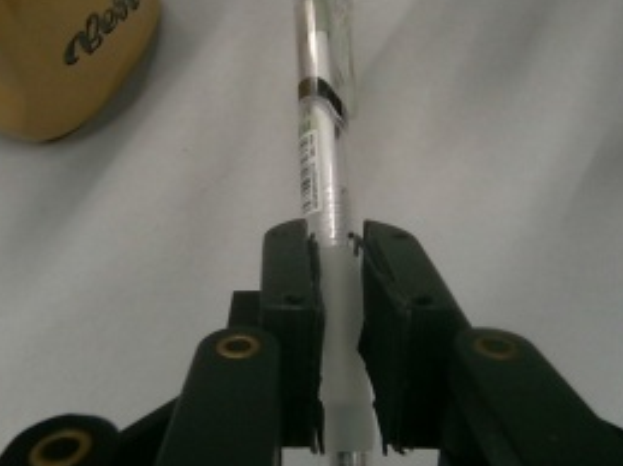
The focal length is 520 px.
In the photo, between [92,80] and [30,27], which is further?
[92,80]

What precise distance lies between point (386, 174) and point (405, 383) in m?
0.105

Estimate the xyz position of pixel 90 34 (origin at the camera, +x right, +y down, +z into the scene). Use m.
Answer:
(-0.061, -0.054, 0.139)

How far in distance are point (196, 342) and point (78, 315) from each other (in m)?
0.036

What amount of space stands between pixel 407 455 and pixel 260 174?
3.73 inches

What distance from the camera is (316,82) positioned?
0.104 meters

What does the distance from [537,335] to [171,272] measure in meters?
0.113

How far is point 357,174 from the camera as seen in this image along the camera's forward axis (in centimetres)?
17.2

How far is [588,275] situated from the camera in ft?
0.551

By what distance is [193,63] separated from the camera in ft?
0.588

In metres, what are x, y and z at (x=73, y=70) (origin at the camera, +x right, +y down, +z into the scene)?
(-0.067, -0.046, 0.143)

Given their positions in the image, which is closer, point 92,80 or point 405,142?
point 92,80

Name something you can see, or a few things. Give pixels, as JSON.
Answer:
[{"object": "clear pen", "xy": [321, 150]}]

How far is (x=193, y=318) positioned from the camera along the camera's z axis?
0.507 feet

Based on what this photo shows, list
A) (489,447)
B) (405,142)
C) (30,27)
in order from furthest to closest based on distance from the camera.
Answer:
(405,142) > (30,27) > (489,447)

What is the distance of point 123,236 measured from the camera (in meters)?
0.160

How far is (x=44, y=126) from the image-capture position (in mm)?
152

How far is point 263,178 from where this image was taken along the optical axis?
16.9cm
